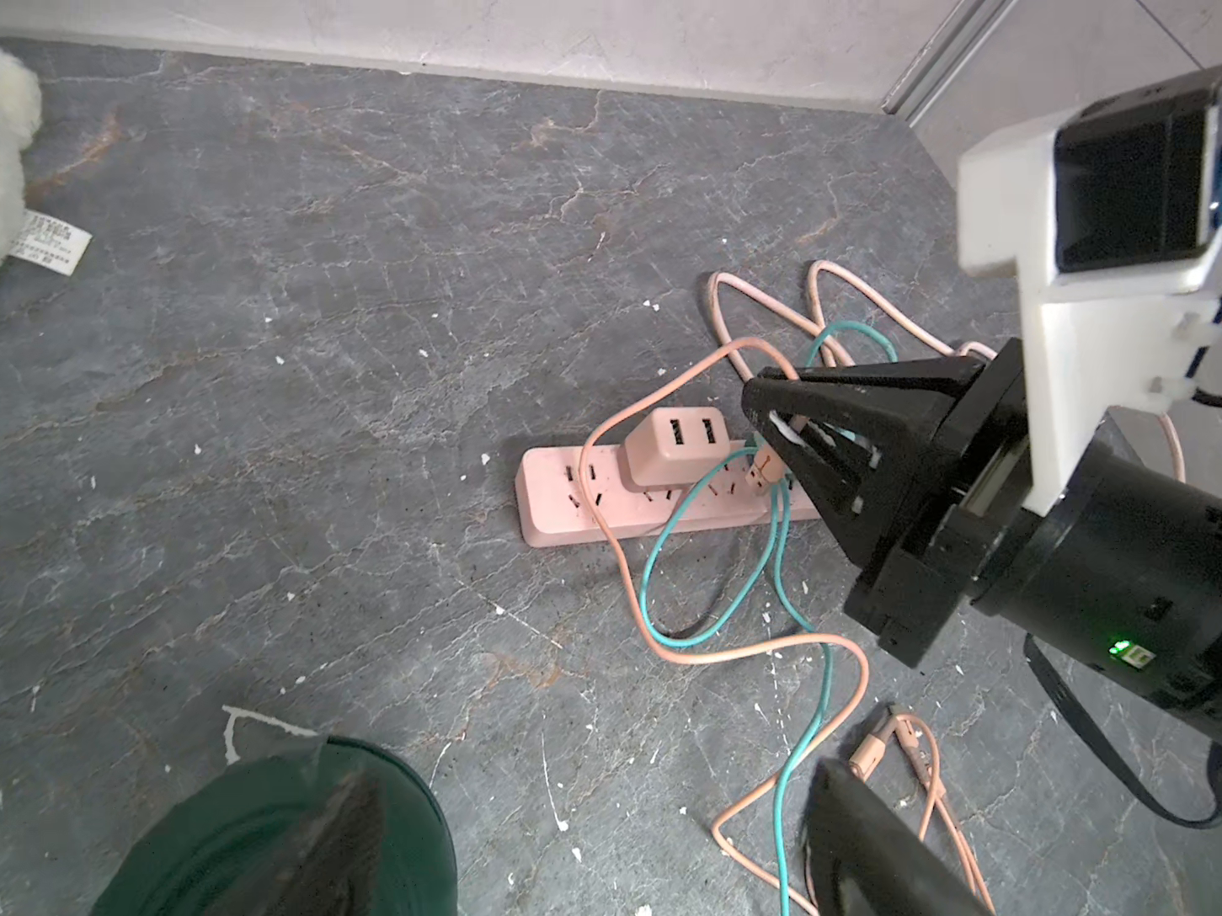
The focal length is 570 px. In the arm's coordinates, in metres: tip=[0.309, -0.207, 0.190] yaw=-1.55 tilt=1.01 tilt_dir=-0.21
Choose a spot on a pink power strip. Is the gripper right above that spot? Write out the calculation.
Pink power strip: at (733, 503)
Spot straight below the gripper: (458, 809)
Gap right in the picture ~ 0.136 m
Gap up in the picture ~ 0.143 m
Picture right, in the arm's axes = (cos(yaw), sin(yaw)) = (cos(-1.55), sin(-1.55)) = (0.021, -1.000)
Picture up, in the arm's axes = (-sin(yaw), cos(yaw)) = (1.000, 0.021)
Move = gap right * picture right + gap up * picture up = 0.136 * (0.021, -1.000) + 0.143 * (1.000, 0.021) = (0.146, -0.133) m
Goal = tip + move = (0.309, -0.207) + (0.146, -0.133) = (0.455, -0.340) m
Distance to move = sqrt(0.146**2 + (-0.133)**2) = 0.197 m
Lined up (within 0.02 m)? 0.197 >= 0.02, so no
